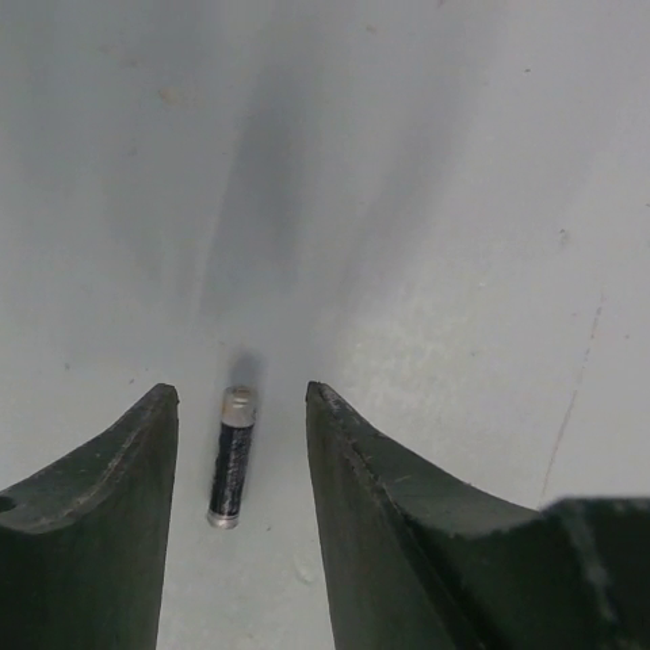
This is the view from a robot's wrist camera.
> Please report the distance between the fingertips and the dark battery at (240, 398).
1.9 centimetres.
